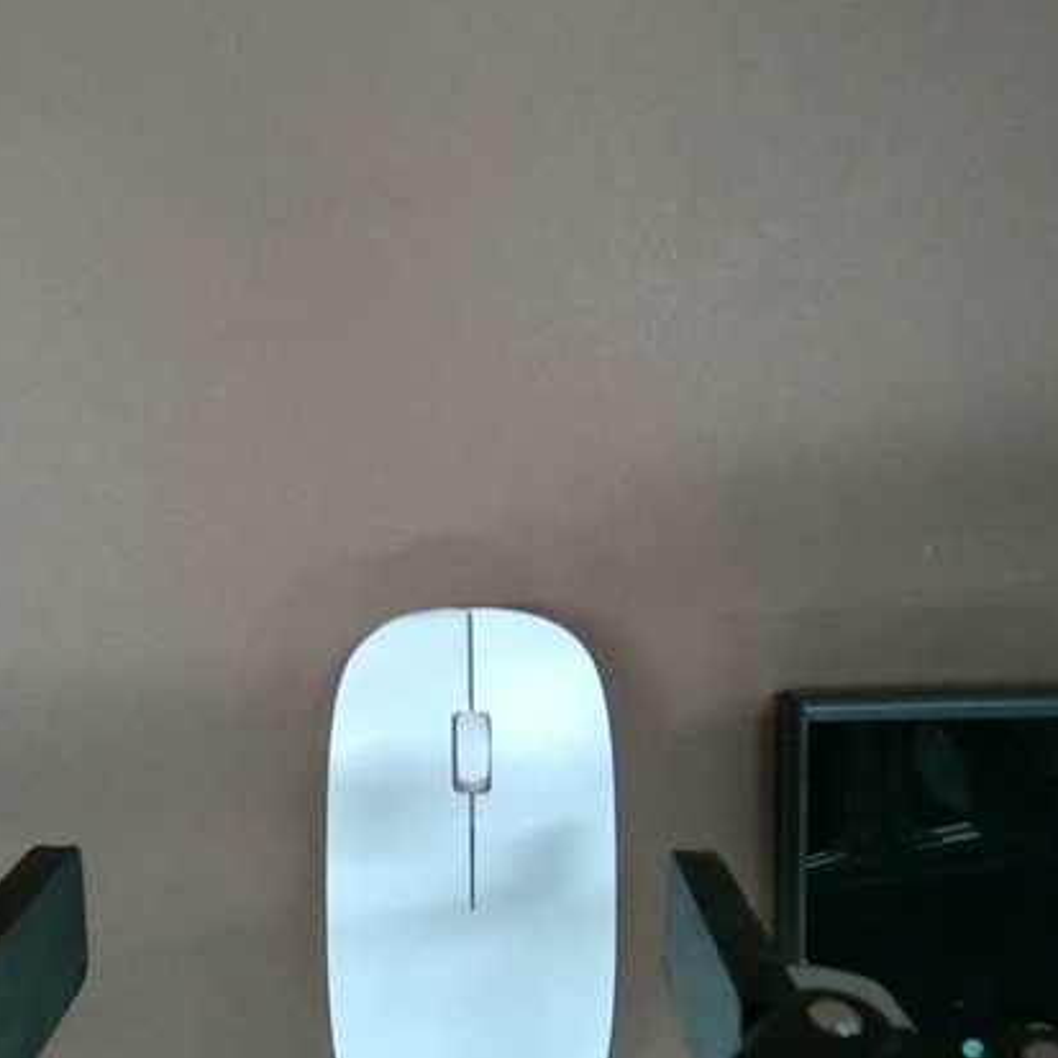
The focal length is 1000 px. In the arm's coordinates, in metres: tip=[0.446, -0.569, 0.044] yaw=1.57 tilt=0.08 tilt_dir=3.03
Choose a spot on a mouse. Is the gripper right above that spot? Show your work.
Mouse: pixel (467, 864)
Going straight down, the gripper lands at: (383, 861)
Error right in the image: about 0.016 m
Error up in the image: about -0.001 m
Image right, in the arm's axes = (cos(yaw), sin(yaw)) = (cos(1.57), sin(1.57)) = (0.001, 1.000)
Image up, in the arm's axes = (-sin(yaw), cos(yaw)) = (-1.000, 0.001)
Move = error right * image right + error up * image up = 0.016 * (0.001, 1.000) + (-0.001) * (-1.000, 0.001) = (0.001, 0.016) m
Goal = tip + move = (0.446, -0.569) + (0.001, 0.016) = (0.447, -0.553) m
Distance to move = sqrt(0.001^2 + 0.016^2) = 0.016 m
Lined up (within 0.02 m)? 0.016 < 0.02, so yes
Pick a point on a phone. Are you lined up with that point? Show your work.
Phone: pixel (964, 854)
Going straight down, the gripper lands at: (383, 861)
Error right in the image: about 0.117 m
Error up in the image: about -0.006 m
Image right, in the arm's axes = (cos(yaw), sin(yaw)) = (cos(1.57), sin(1.57)) = (0.001, 1.000)
Image up, in the arm's axes = (-sin(yaw), cos(yaw)) = (-1.000, 0.001)
Move = error right * image right + error up * image up = 0.117 * (0.001, 1.000) + (-0.006) * (-1.000, 0.001) = (0.006, 0.117) m
Goal = tip + move = (0.446, -0.569) + (0.006, 0.117) = (0.452, -0.452) m
Distance to move = sqrt(0.006^2 + 0.117^2) = 0.117 m
Lined up (within 0.02 m)? 0.117 >= 0.02, so no
